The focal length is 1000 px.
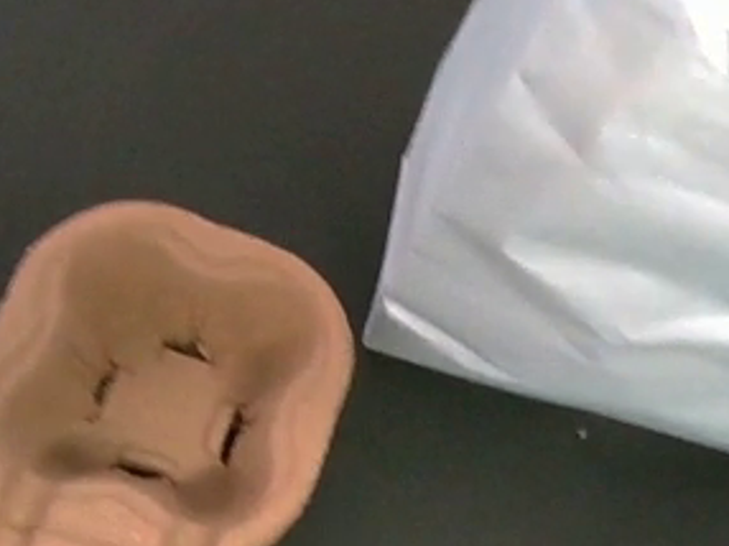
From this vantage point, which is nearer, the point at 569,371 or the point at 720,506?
the point at 569,371

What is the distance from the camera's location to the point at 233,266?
1.087 ft

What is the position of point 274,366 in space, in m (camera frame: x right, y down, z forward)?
(-0.030, 0.032, 0.343)

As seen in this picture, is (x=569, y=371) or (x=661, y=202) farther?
(x=569, y=371)

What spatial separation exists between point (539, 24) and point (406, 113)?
25.8 centimetres

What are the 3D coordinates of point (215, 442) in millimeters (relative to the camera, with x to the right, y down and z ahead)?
(-50, 58, 345)

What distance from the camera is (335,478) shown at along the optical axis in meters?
0.37

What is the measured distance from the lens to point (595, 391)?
0.33 meters

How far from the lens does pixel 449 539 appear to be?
362mm

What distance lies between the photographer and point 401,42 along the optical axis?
0.45 meters

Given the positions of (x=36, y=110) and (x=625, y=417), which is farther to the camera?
(x=36, y=110)

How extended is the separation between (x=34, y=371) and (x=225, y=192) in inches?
4.81

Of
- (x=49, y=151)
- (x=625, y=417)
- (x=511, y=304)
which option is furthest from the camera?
(x=49, y=151)

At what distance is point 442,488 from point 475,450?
0.066ft

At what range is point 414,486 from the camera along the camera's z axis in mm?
368

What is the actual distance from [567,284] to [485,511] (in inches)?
5.53

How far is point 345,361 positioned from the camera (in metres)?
0.32

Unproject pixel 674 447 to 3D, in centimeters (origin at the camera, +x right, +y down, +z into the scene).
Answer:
(12.5, 7.0, 39.0)

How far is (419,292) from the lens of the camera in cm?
31.4

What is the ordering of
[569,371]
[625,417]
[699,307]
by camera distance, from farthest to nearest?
[625,417] > [569,371] > [699,307]

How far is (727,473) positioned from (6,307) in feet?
0.90

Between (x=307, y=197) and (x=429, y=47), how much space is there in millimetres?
99

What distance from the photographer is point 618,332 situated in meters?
0.27
